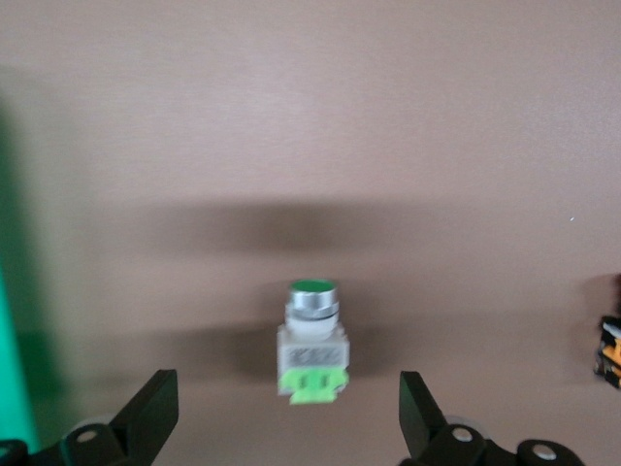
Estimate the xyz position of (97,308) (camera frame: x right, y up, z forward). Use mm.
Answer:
(-122, -40, 212)

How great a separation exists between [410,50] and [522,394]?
23.4 cm

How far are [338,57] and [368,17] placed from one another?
0.99 inches

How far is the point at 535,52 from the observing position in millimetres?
207

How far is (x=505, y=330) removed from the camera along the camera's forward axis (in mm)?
244

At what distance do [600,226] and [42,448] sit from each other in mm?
368

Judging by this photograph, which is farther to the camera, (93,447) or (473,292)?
(473,292)

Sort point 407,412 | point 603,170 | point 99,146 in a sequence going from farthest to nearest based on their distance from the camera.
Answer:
point 603,170, point 99,146, point 407,412

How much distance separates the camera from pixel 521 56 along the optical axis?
0.207 m

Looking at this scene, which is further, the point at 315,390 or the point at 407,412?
the point at 315,390

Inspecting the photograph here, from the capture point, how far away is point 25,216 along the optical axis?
0.645 ft

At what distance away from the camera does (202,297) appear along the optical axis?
0.715ft

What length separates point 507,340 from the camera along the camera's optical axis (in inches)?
9.69

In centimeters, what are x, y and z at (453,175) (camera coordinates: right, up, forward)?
(8.1, 3.6, 21.8)

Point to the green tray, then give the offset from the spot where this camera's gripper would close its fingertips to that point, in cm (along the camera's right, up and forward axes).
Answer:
(15, 369), offset (-13.6, -0.3, 1.9)

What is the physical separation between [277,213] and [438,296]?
11.2 cm

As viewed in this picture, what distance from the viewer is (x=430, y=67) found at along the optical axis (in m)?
0.203

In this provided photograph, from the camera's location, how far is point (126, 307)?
21.4cm
